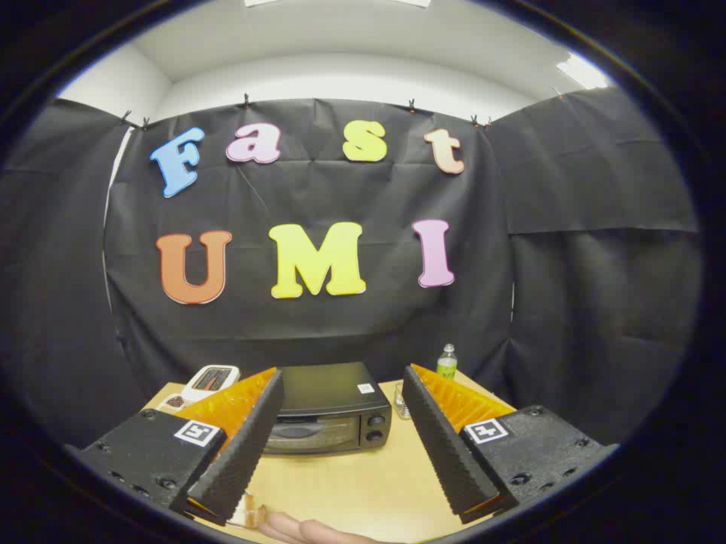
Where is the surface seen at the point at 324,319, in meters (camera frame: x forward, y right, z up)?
(0.949, -0.152, -0.213)

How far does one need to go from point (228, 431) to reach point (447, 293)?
43.23 inches

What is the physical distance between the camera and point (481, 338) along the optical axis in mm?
1060

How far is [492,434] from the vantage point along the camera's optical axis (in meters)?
0.06

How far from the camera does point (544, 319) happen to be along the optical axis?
91.8 centimetres

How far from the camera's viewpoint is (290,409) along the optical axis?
1.307ft

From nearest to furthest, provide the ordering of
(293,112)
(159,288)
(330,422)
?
1. (330,422)
2. (159,288)
3. (293,112)

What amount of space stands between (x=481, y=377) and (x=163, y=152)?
2.10 m

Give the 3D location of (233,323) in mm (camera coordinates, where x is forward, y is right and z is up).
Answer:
(859, -506, -228)

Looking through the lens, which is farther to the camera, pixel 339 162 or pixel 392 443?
pixel 339 162

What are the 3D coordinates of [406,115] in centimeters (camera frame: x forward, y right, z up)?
(117.5, 28.0, 106.8)

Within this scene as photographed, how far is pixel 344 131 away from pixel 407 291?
947mm

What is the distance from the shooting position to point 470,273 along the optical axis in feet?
3.62

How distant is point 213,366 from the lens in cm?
65.4

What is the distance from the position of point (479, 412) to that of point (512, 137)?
1.59m

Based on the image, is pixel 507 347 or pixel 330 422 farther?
pixel 507 347

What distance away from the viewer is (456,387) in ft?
0.35

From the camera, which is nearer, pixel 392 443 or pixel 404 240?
pixel 392 443

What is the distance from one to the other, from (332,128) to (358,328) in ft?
3.64

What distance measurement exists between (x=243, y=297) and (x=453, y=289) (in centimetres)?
89.9

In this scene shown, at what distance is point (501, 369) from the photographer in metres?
1.07

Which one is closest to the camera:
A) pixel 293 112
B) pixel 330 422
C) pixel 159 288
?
pixel 330 422

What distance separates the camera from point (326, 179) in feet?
3.38
